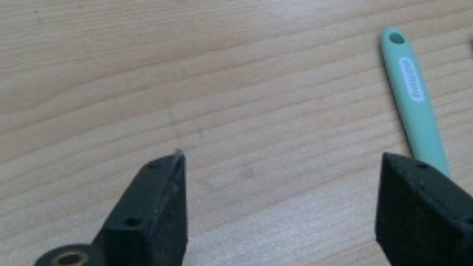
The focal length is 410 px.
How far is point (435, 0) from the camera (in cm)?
21.3
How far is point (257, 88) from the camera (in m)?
0.174
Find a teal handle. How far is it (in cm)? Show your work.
Location: (405, 76)
Opposite edges: (397, 107), (428, 98)
Apparent span = sqrt((428 - 397)^2 + (107 - 98)^2) = 32 px
True span: about 1.4 cm
Distance from the camera = focal length * true span / apparent span = 410 * 1.4 / 32 = 17.9 cm
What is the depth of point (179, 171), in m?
0.097
